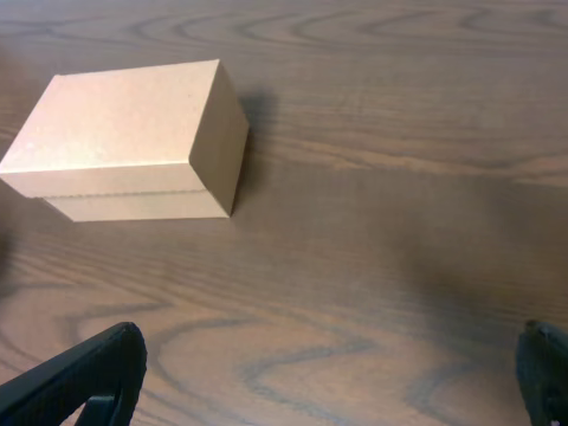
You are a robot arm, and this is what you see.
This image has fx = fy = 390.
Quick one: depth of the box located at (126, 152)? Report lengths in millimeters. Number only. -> 334
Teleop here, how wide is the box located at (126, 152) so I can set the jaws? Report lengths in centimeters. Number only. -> 15.7
